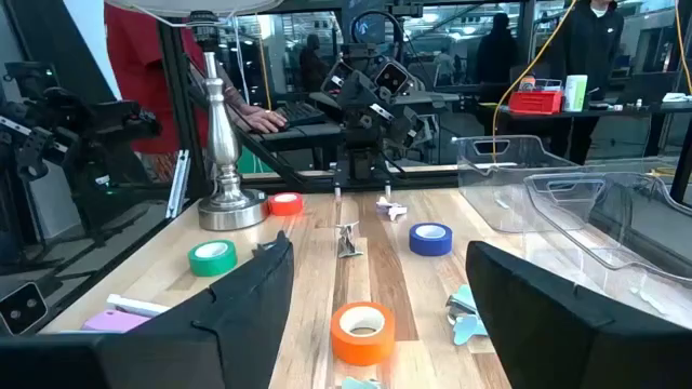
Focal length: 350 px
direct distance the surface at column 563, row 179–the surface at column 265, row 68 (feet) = 9.6
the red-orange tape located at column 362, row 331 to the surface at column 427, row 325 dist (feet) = 0.2
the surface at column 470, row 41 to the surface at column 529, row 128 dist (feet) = 3.1
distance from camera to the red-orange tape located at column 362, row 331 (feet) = 1.1
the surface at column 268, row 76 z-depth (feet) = 9.9
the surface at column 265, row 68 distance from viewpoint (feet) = 9.8
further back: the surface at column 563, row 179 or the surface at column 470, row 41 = surface at column 470, row 41
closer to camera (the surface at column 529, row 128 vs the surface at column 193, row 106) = surface at column 193, row 106
